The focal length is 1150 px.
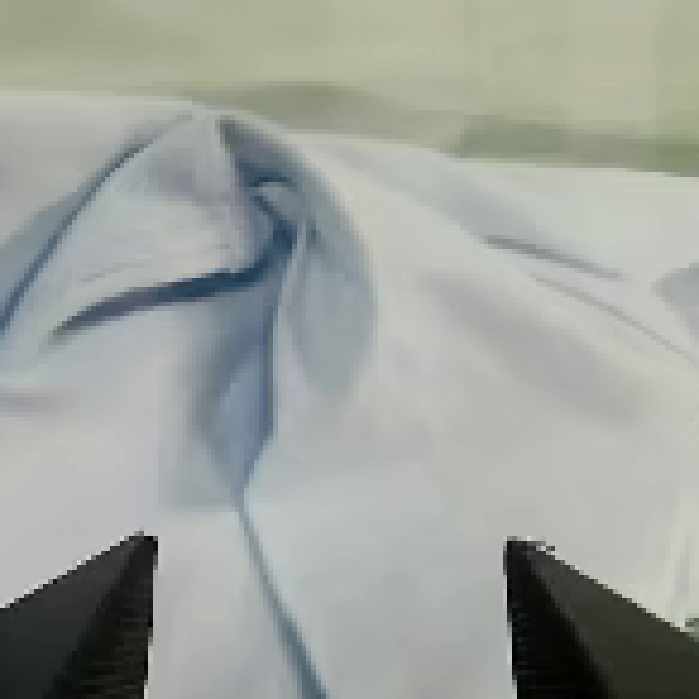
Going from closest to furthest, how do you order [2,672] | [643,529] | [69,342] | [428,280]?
[2,672]
[69,342]
[428,280]
[643,529]

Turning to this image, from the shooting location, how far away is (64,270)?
210 millimetres

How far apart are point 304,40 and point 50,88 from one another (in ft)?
0.190

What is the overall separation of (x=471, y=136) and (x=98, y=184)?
99 mm

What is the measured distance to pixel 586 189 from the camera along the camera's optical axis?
307mm

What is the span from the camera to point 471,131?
0.275 meters

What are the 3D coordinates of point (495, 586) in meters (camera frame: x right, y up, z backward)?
(0.040, -0.065, -0.313)

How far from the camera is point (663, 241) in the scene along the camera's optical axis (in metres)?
0.335

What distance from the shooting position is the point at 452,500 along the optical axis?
0.963 feet

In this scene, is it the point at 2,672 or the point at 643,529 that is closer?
the point at 2,672

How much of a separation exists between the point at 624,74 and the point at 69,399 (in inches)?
6.98

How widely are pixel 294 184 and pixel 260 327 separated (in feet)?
0.101

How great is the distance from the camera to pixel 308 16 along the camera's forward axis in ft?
0.780

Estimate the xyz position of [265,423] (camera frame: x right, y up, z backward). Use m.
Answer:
(-0.018, -0.016, -0.248)

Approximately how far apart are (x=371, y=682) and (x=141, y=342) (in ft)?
0.379

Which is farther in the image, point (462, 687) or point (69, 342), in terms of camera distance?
point (462, 687)

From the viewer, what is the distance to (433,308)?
276 millimetres

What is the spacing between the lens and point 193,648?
0.807ft

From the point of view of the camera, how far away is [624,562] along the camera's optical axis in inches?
13.96

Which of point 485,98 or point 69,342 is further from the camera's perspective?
point 485,98

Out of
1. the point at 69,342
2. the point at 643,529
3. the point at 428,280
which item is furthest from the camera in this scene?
the point at 643,529

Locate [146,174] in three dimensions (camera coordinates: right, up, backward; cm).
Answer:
(-3.8, 3.3, -21.8)
